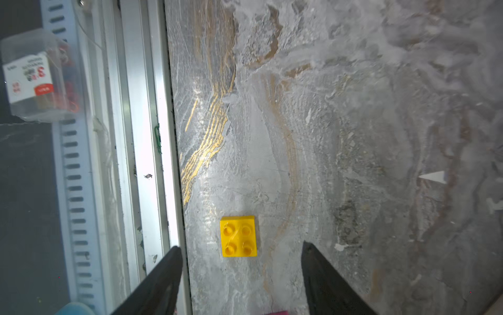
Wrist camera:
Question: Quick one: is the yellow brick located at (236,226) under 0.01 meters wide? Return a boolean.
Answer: False

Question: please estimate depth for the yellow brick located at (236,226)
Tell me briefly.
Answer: The yellow brick located at (236,226) has a depth from the camera of 0.156 meters.

